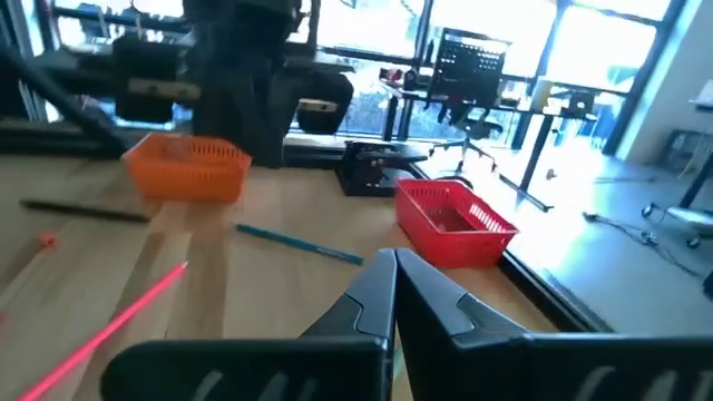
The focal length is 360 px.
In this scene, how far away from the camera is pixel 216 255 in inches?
15.05

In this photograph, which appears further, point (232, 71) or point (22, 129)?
point (22, 129)

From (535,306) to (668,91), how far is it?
216.24 inches

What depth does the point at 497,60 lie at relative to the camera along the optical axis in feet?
7.326

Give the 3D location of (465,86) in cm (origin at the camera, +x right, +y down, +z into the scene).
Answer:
(65.0, -73.0, 229.7)

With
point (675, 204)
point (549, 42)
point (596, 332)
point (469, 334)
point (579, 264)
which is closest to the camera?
point (469, 334)

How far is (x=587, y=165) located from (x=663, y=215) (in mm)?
1219

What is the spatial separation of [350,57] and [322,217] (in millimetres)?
3211

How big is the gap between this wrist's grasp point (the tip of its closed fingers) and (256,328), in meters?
0.235

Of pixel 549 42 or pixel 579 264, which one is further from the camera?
pixel 549 42

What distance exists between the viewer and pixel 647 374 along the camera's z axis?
36mm

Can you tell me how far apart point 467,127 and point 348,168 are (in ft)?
10.439

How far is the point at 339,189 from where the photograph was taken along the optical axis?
1.916 ft

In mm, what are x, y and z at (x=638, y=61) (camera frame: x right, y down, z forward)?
(3245, -1639, 4211)

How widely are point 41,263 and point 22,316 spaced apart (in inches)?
2.84

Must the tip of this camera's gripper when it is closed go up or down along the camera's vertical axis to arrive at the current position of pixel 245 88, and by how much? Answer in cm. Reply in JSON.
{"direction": "up", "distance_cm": 10.9}

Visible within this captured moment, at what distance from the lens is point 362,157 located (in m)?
0.569

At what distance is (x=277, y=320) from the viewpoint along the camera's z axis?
0.314 meters

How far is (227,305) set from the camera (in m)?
0.320

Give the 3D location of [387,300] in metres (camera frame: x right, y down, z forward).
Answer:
(0.005, 0.020, 0.072)

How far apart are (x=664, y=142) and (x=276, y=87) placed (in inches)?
232.20

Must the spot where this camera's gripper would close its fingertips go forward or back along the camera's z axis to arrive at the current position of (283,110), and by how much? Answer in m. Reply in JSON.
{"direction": "forward", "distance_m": 0.192}

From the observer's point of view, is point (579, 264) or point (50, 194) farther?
point (579, 264)

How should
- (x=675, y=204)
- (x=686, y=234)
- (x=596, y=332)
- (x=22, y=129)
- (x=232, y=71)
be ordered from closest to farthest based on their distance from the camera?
(x=232, y=71) < (x=596, y=332) < (x=22, y=129) < (x=686, y=234) < (x=675, y=204)

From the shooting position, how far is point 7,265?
321 mm

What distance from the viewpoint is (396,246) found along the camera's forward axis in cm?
45.4

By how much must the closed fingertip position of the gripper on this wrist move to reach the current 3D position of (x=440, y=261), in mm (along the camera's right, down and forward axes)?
(79, 51, 307)
